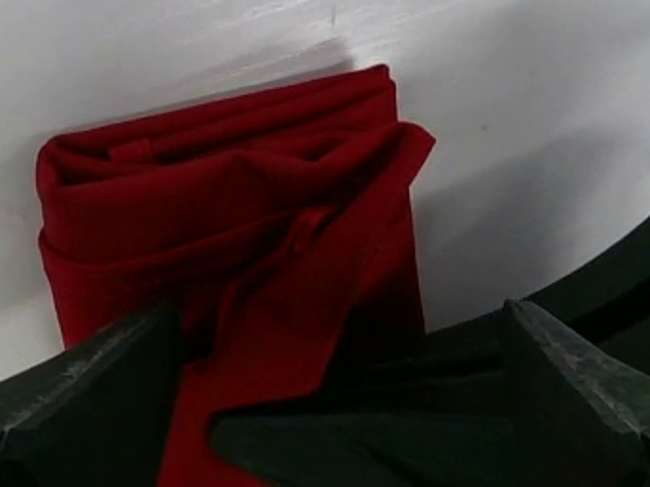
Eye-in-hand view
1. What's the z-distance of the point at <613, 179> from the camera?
8 in
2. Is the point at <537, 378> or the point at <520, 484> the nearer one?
the point at <537, 378>
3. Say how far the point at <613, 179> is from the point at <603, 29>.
2 in
